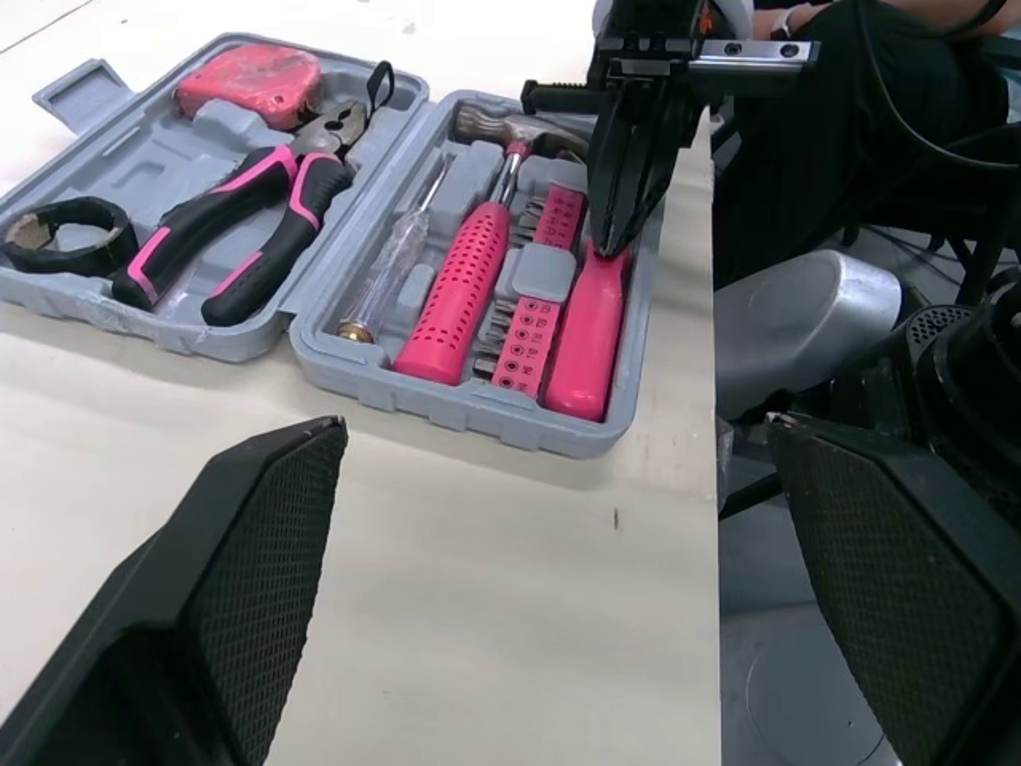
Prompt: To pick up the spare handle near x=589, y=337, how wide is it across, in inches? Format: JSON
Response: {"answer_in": 0.8}

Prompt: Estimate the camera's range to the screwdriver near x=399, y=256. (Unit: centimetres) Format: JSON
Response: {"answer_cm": 24.9}

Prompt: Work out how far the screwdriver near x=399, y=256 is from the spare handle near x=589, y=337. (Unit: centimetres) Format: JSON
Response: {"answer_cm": 8.4}

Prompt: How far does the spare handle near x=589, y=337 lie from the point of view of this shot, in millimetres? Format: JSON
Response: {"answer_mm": 227}

